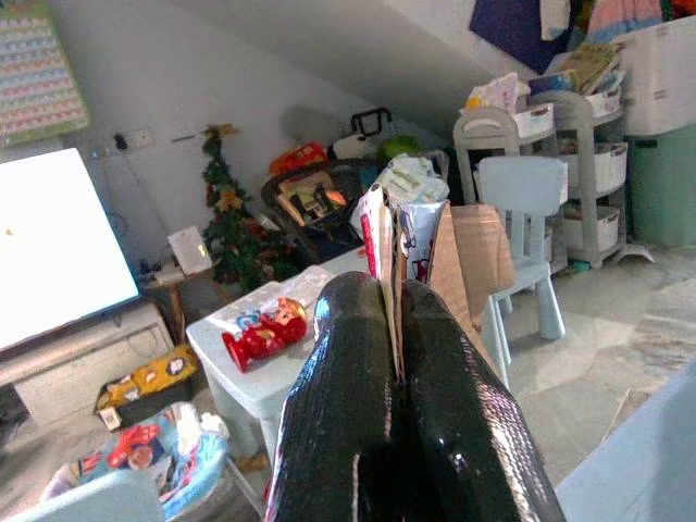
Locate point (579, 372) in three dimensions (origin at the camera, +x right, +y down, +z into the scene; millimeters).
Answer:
(613, 306, 1180)

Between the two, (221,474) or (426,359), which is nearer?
(426,359)

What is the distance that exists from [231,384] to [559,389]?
2.739 feet

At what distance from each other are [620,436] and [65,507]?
45.8 centimetres

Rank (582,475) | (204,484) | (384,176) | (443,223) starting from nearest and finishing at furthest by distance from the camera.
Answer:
(443,223)
(582,475)
(204,484)
(384,176)

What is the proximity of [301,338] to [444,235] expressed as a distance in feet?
2.605

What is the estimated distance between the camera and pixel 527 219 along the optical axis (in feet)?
4.469

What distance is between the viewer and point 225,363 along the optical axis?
901mm

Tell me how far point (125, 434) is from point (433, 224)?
4.041ft

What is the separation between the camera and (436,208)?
0.145 metres

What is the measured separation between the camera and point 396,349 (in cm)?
7.1

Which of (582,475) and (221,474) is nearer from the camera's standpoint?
(582,475)

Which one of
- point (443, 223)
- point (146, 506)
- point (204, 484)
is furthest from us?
point (204, 484)

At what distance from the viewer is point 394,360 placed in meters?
0.069

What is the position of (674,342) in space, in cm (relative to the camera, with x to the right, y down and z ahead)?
(88.7, 22.8, 120.1)

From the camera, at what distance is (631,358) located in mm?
1184

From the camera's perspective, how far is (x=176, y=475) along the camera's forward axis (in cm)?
99.5

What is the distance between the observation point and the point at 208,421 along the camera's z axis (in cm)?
94.3

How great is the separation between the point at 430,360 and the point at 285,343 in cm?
83.8

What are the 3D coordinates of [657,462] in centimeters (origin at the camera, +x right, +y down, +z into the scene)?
(13.6, 9.1, 19.5)

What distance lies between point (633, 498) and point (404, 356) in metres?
0.176

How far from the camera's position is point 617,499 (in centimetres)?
18.3
